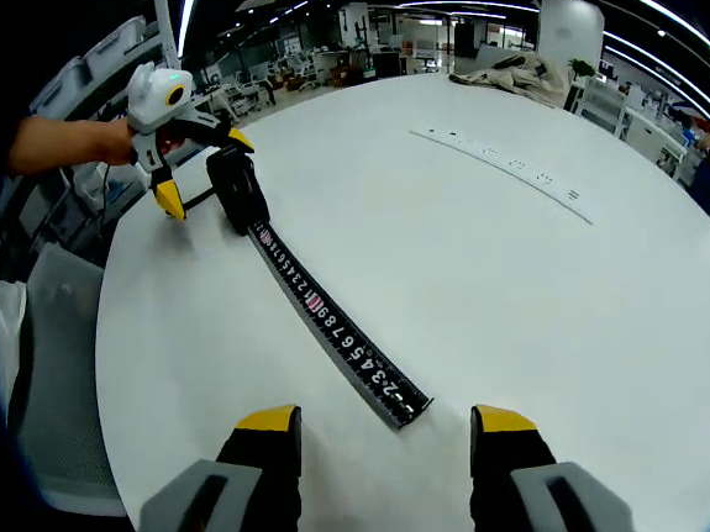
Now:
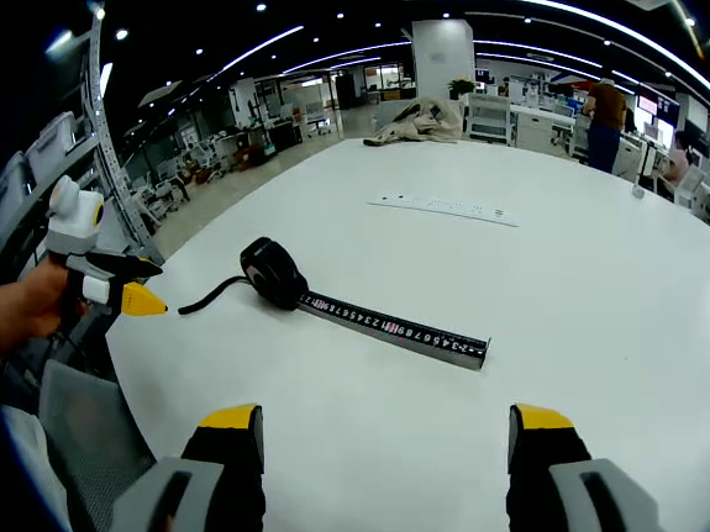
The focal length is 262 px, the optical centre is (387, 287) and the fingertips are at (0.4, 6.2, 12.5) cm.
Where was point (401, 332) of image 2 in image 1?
[322, 316]
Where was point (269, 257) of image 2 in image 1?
[230, 164]
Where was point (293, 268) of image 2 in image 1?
[249, 181]
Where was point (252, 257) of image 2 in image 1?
[213, 163]
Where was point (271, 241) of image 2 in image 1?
[238, 147]
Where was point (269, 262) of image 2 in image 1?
[229, 170]
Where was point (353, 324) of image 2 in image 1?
[280, 276]
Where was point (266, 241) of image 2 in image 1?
[235, 146]
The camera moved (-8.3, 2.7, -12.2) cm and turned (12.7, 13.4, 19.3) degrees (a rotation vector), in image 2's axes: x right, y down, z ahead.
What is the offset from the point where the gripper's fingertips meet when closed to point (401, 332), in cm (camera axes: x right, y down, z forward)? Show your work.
In image 1: (322, 316)
Lens distortion: small
Corrected for the turn = (322, 316) rotated by (-12.7, -13.4, -19.3) degrees = (273, 417)
Disparity in x = 273 - 401 = -128 px
Pixels from centre = 273 - 387 = -114 px
Depth = (focal length * move right - pixels from centre * move ahead) / disparity = (262 * (-8.3) - (-114) * (-12.2)) / (-128) = (-2174.6 - 1390.8) / (-128) = -3565.4 / (-128) = 27.9 cm
Right of the camera = (x - centre x) * depth / focal length = (401 - 387) * 27.9 / 262 = 1.5 cm
Down from the camera = (y - centre y) * depth / focal length = (332 - 287) * 27.9 / 262 = 4.8 cm
Offset = (right, down, depth) - fingertips = (1.5, 4.8, 27.9) - (0.4, 6.2, 12.5) = (1.1, -1.4, 15.4) cm
If I closed now, would that point be between the fingertips? no
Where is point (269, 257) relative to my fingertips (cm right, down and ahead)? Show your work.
In image 1: (230, 164)
Lens distortion: too large to triangulate
Depth ~ 29.1 cm
Right of the camera ~ -14.1 cm
Down from the camera ~ -3.6 cm
Offset = (right, down, depth) - fingertips = (-14.1, -3.6, 29.1) - (0.4, 6.2, 12.5) = (-14.5, -9.8, 16.6) cm
If I closed now, would that point be between the fingertips? no
